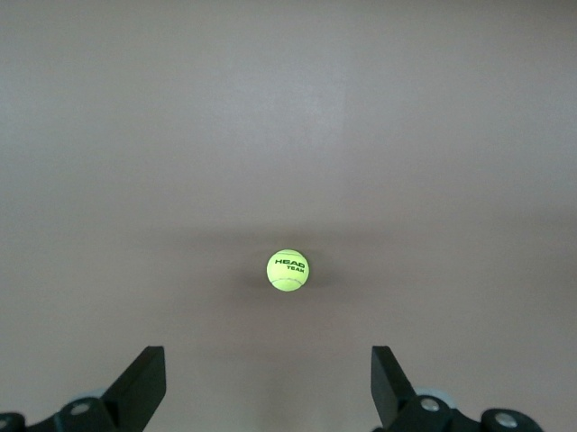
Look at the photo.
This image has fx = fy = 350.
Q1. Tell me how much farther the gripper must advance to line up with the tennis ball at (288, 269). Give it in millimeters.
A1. 366 mm.

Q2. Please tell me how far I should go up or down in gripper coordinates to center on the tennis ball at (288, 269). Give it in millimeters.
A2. Down: 46 mm.

